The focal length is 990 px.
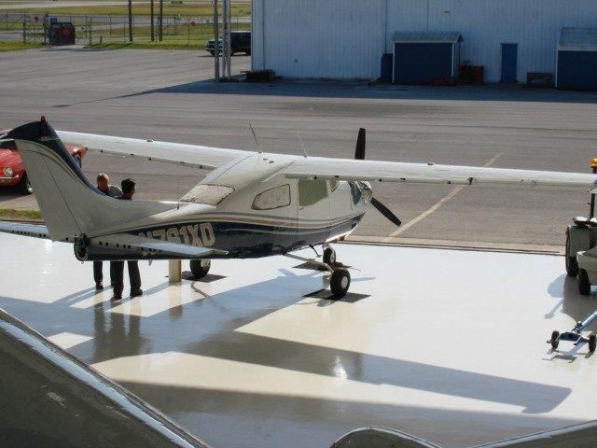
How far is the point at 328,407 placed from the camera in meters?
11.6

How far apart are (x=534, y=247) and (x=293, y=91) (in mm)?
35040

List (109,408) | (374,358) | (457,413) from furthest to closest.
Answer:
(374,358), (457,413), (109,408)

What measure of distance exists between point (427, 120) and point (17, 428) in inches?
1609

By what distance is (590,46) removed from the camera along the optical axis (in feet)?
173

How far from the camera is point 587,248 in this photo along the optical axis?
55.3ft

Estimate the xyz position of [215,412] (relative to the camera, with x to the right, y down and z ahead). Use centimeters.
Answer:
(-96, 216, 1135)

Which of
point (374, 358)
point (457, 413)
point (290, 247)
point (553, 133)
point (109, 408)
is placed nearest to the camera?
point (109, 408)

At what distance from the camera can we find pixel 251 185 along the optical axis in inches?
609

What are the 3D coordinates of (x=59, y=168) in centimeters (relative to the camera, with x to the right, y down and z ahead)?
(-333, -77, 1375)

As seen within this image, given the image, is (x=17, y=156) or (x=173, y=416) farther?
(x=17, y=156)

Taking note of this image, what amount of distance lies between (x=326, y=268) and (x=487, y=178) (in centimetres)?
332

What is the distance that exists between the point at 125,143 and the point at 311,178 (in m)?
5.00

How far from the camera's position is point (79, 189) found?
13.8 metres

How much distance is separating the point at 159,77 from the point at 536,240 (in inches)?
1722

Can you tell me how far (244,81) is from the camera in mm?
58594

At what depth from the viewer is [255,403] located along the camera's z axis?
460 inches

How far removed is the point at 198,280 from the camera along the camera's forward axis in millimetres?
17688

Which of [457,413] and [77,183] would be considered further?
[77,183]

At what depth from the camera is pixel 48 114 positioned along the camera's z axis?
42312 millimetres

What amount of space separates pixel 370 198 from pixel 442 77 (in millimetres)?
39993

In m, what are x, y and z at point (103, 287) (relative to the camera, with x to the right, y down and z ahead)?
(-3.41, 1.10, 17.27)

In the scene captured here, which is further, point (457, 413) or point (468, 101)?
point (468, 101)
